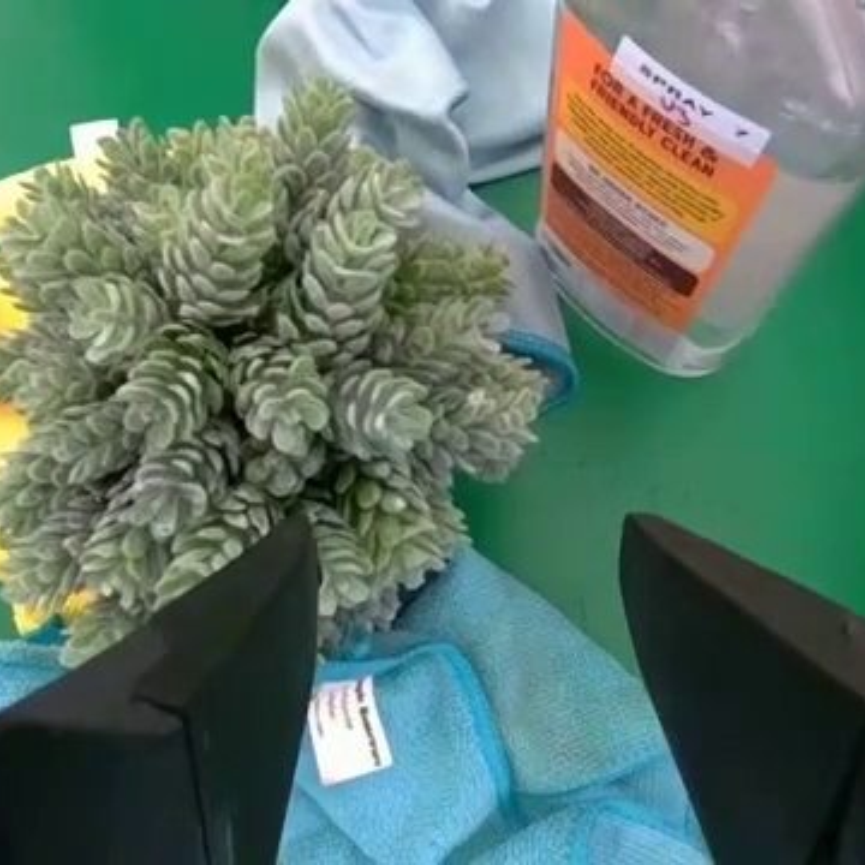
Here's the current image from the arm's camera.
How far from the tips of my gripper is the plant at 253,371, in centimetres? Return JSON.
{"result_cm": 7.3}
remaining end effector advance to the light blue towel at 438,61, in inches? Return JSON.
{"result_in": 8.5}
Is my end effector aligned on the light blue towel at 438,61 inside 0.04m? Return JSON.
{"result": false}
